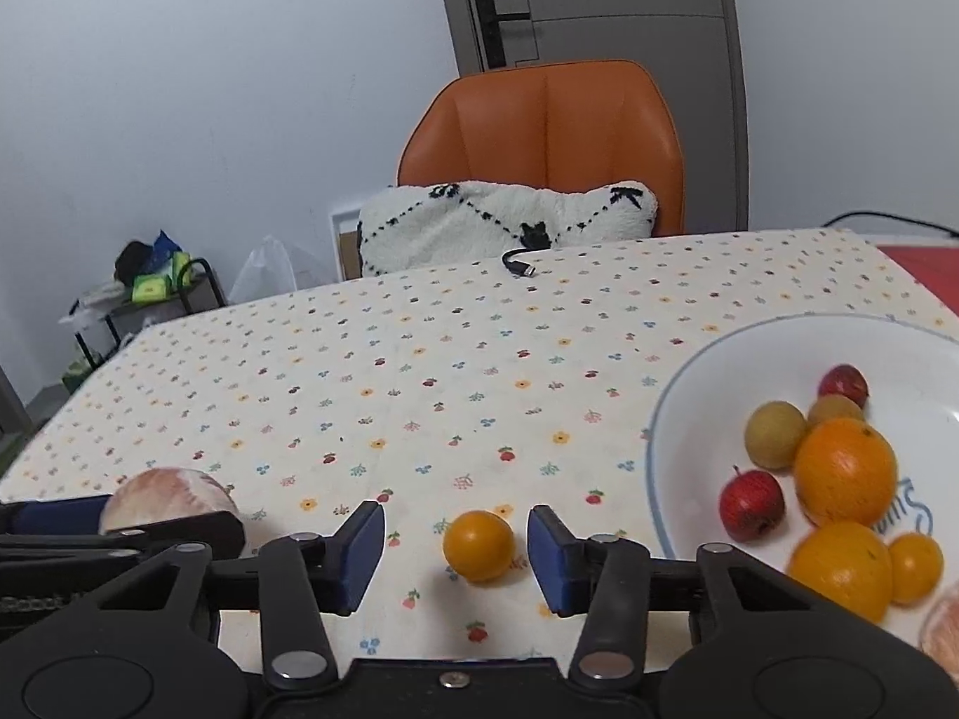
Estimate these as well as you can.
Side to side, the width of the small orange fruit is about 1 inch.
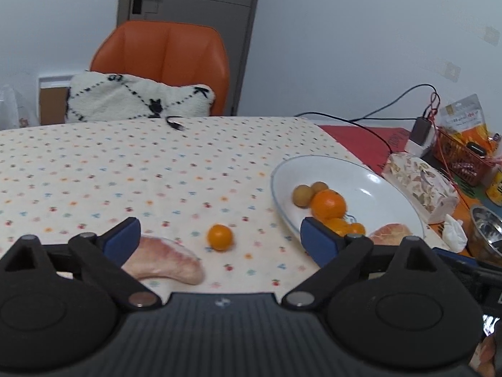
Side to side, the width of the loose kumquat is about 1 inch.
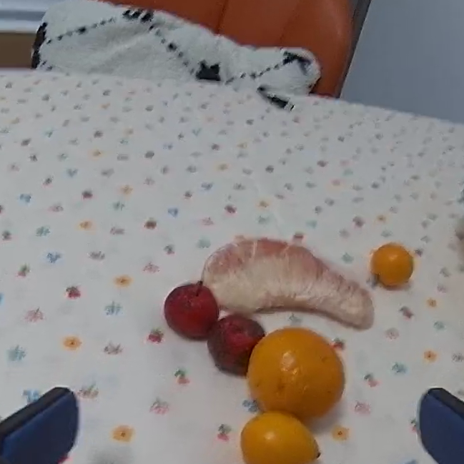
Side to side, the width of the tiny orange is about 1 inch.
